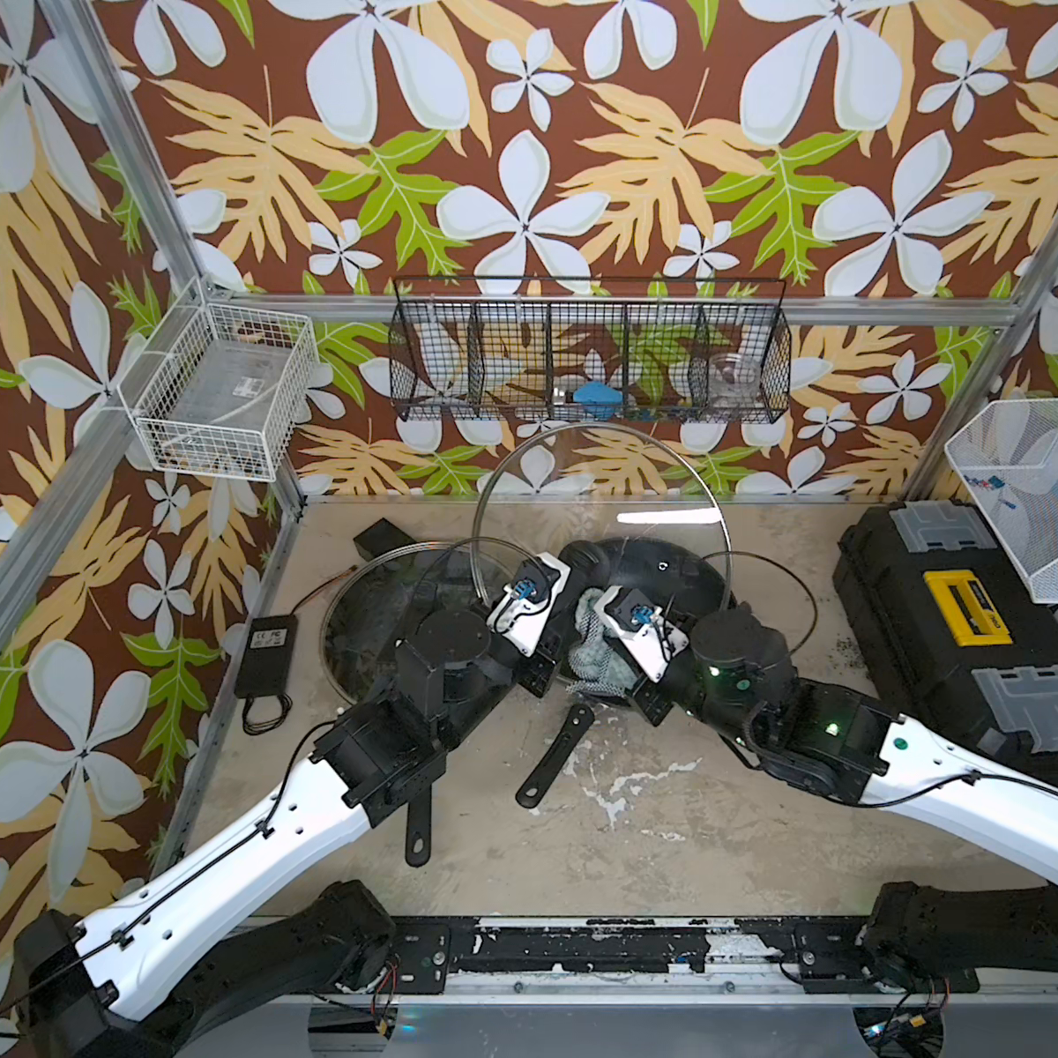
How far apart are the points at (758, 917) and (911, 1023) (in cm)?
18.8
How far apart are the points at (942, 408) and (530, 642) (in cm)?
92.4
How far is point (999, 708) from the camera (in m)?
0.765
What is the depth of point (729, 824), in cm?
85.9
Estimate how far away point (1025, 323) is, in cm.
95.6
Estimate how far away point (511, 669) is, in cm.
59.2
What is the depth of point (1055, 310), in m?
0.908
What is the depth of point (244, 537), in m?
1.110
